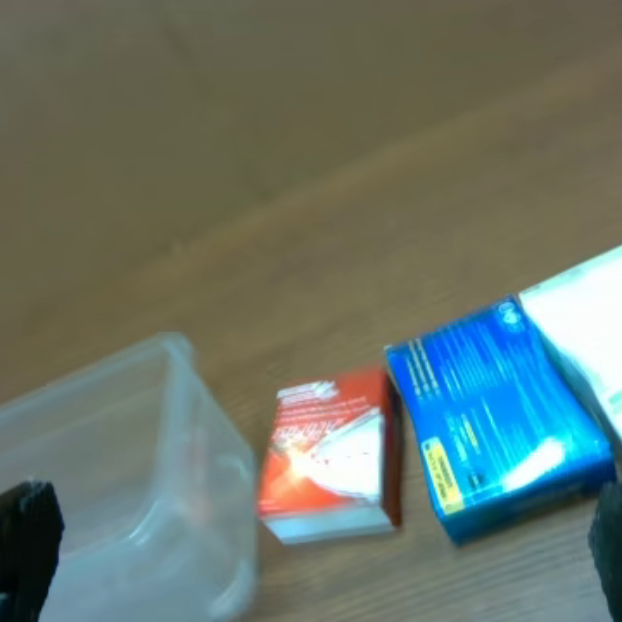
Question: The container at 121,432: nearer than 18 cm to the end effector's fingertips? True or false?
Answer: false

Question: The blue box at 514,443: nearer than 11 cm to the end effector's fingertips? True or false?
Answer: false

